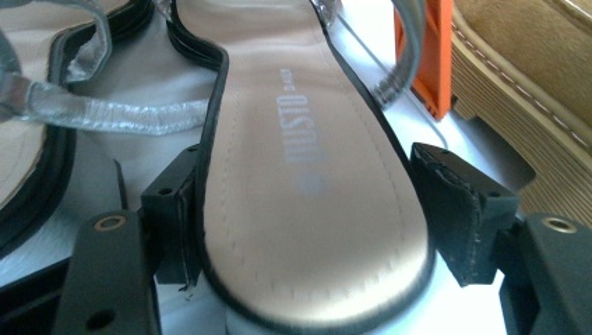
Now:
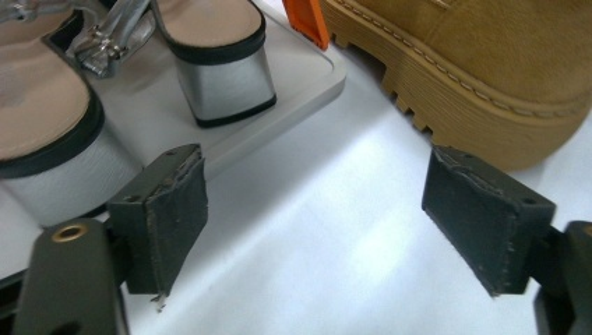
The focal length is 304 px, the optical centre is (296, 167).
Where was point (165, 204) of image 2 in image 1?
on the gripper
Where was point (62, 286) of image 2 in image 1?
on the gripper
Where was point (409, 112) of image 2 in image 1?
hidden
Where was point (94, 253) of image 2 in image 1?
on the gripper
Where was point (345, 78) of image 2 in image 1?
hidden
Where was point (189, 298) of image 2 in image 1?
out of view
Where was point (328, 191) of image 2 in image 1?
out of view
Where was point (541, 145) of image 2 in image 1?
out of view
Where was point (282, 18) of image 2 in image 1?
[387, 59]
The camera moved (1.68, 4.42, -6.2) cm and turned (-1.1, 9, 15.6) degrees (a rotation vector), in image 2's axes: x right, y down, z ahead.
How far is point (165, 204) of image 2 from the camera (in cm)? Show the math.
Match in image 1: it moves with the camera, so can't triangulate
Depth ≈ 7.6 cm
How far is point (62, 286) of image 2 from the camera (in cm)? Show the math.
Match in image 1: it moves with the camera, so can't triangulate
Depth ≈ 5.3 cm
